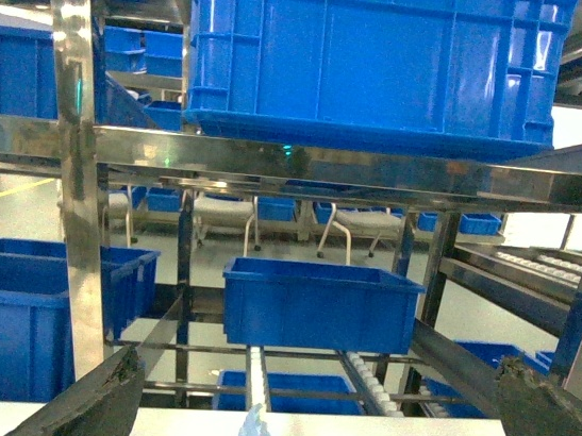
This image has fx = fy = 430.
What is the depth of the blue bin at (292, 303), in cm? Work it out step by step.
Physical size: about 45.0 cm
Edge pixels: (224, 300), (414, 311)
Apparent size = sqrt((414 - 224)^2 + (311 - 300)^2) = 190 px
Distance = focal length * physical size / apparent size = 430 * 45.0 / 190 = 101.8 cm
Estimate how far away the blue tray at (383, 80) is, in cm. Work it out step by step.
Physical size: about 39.1 cm
Edge pixels: (190, 80), (555, 80)
Apparent size = 555 - 190 = 365 px
Distance = focal length * physical size / apparent size = 430 * 39.1 / 365 = 46.1 cm
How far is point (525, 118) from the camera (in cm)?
45.7
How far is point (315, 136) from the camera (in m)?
0.468
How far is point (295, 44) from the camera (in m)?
0.434
